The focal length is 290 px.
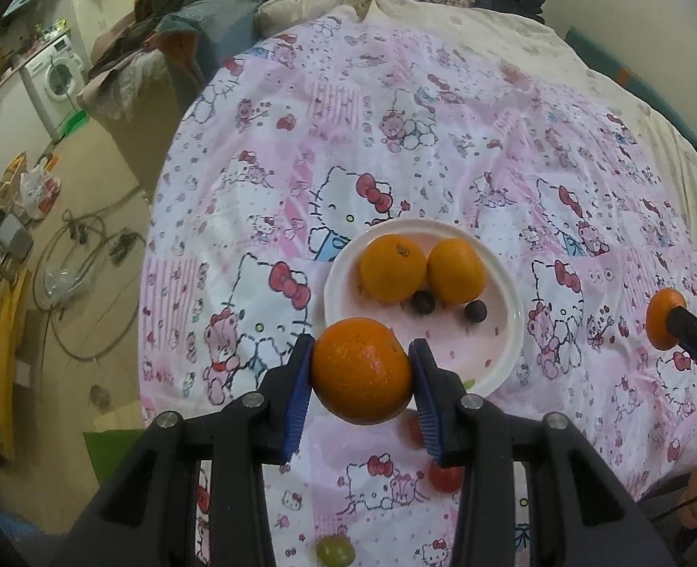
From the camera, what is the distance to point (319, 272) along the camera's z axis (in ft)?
0.933

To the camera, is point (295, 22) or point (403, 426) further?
point (295, 22)

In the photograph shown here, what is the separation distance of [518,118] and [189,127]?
0.546 meters

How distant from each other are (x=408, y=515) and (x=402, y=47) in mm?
739

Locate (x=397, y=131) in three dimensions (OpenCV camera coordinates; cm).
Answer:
(7.1, -22.1, 38.5)

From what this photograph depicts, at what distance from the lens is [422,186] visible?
33.5cm

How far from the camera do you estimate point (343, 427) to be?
0.229 metres

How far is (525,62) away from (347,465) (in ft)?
3.718

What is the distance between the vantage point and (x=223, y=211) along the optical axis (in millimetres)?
292

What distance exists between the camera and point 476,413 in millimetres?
71

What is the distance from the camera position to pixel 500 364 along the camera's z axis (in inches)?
9.57

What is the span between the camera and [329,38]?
44.4 cm

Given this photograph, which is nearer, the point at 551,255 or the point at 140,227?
the point at 551,255

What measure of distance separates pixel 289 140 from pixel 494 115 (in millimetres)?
361

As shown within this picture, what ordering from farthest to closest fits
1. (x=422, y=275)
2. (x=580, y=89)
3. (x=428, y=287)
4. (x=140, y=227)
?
(x=140, y=227)
(x=580, y=89)
(x=428, y=287)
(x=422, y=275)

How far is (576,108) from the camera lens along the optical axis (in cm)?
49.2

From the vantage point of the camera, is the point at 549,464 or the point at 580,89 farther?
the point at 580,89

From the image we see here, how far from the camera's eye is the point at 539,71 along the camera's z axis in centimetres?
61.3

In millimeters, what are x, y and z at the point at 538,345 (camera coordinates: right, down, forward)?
(201, 69, 262)

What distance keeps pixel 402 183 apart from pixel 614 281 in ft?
1.098

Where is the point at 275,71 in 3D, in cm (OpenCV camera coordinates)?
(-11.5, -31.9, 35.1)

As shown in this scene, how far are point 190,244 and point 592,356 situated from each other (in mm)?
497

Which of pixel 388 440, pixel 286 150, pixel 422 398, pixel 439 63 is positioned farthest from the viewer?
pixel 439 63
